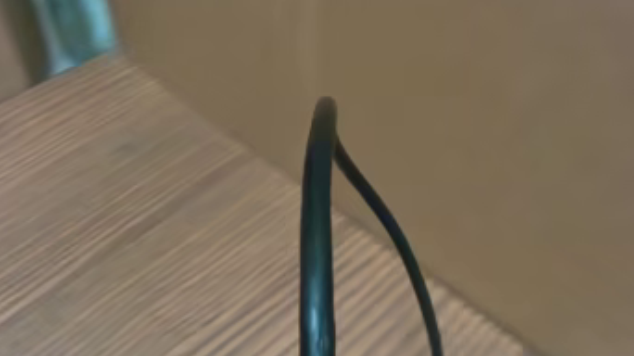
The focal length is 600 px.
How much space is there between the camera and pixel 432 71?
26.5 cm

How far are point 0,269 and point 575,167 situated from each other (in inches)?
11.88

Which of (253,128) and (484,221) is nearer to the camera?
(484,221)

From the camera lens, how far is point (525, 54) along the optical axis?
230 mm

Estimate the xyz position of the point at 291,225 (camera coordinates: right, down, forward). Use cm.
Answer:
(-1.5, 2.9, 36.0)

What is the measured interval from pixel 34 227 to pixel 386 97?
0.22m

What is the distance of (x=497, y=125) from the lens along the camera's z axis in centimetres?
25.6

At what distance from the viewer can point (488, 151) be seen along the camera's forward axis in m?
0.27

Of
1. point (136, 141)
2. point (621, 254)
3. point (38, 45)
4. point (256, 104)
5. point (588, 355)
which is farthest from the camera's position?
point (38, 45)

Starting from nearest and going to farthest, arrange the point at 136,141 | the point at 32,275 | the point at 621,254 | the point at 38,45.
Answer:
the point at 621,254, the point at 32,275, the point at 136,141, the point at 38,45

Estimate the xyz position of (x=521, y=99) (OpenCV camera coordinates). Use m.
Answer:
(0.081, -0.031, 0.241)

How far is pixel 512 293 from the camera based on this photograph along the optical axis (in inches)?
11.87

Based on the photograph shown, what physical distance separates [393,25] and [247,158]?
16.3 centimetres

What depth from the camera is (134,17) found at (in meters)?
0.43

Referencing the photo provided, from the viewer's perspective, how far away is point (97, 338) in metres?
0.30

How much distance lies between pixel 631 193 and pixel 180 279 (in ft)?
0.74

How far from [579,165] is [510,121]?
1.27 inches

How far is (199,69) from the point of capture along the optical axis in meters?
0.40

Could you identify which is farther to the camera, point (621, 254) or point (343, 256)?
point (343, 256)

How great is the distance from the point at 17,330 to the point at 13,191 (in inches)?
4.09

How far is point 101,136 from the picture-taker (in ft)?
1.35

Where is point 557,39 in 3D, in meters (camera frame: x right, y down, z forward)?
(0.085, -0.049, 0.218)
